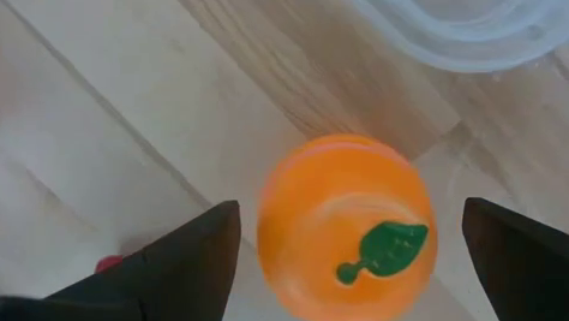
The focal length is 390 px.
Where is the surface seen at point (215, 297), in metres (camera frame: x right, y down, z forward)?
(-0.015, 0.030, 0.089)

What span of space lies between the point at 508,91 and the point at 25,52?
6.57 inches

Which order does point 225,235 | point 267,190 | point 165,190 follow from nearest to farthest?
point 225,235
point 267,190
point 165,190

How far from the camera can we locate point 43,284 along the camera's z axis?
0.170 m

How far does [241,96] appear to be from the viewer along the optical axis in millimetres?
136

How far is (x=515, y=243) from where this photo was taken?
7.9 centimetres

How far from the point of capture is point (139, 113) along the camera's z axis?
143 millimetres

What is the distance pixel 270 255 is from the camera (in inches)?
4.12

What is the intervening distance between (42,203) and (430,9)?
0.159 metres

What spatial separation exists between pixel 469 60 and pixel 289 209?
5.6 centimetres

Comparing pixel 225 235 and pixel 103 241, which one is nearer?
pixel 225 235

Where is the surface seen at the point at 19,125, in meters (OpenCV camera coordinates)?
(-0.098, -0.013, 0.151)

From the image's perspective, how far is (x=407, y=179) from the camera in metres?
0.103

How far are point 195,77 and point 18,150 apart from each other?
0.076m

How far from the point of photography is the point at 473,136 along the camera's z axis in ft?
0.418

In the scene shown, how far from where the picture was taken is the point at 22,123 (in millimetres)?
151

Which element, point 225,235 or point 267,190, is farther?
point 267,190

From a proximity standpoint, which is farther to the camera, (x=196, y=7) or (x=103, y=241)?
(x=103, y=241)

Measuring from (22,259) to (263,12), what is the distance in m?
0.139

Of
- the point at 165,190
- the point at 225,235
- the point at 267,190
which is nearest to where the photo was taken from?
the point at 225,235

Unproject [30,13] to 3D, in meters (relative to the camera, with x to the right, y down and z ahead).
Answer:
(-0.087, -0.051, 0.139)

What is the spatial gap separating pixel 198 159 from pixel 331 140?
0.174 feet

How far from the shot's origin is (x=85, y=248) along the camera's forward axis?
162 mm
